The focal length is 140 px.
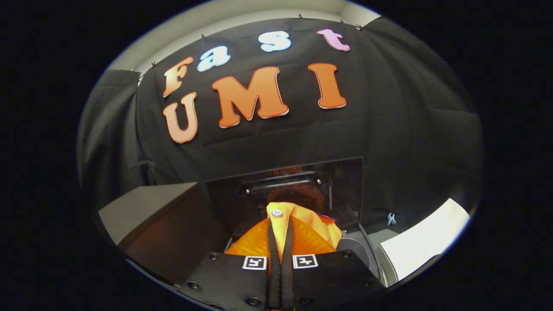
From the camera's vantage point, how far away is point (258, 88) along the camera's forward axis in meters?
0.659

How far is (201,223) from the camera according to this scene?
30.4 cm

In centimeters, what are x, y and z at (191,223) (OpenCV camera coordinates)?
(-21.8, 17.5, 26.7)

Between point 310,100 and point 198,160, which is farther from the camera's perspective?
point 198,160

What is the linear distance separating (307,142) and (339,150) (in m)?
0.195

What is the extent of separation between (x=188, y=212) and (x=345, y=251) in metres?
0.343

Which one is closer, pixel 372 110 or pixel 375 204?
pixel 372 110

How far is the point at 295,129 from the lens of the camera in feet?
2.373

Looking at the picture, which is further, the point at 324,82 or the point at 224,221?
the point at 324,82

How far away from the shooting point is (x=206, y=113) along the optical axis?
2.321 ft

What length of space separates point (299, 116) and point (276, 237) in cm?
69.9

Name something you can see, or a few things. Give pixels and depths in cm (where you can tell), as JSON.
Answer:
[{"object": "plain brown box", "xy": [173, 233], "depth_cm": 19.2}, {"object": "orange garment", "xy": [302, 236], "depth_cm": 9.8}, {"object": "top-loading washing machine", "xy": [367, 254]}]

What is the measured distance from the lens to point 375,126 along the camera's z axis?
0.687 metres

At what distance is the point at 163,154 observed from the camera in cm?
81.4

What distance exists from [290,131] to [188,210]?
0.620 meters

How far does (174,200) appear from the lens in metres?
0.237

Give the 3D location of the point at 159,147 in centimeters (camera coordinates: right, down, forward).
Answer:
(-92.1, -11.7, 78.1)

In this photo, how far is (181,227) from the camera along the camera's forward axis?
22.5cm
